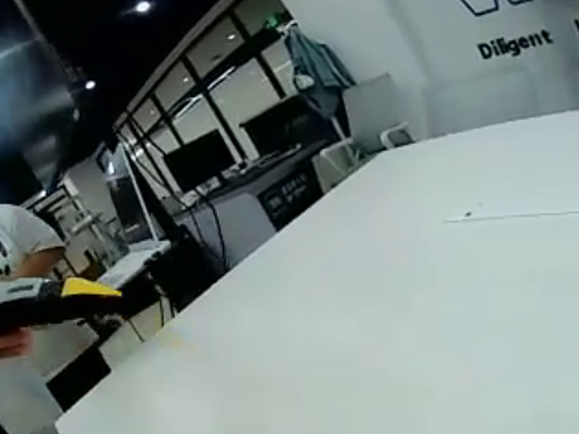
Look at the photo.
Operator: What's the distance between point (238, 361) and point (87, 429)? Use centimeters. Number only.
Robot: 25.9
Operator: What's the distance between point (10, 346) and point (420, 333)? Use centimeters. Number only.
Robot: 37.4
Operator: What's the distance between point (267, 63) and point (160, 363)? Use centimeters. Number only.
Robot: 372.6
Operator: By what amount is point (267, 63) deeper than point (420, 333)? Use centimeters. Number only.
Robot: 345.5
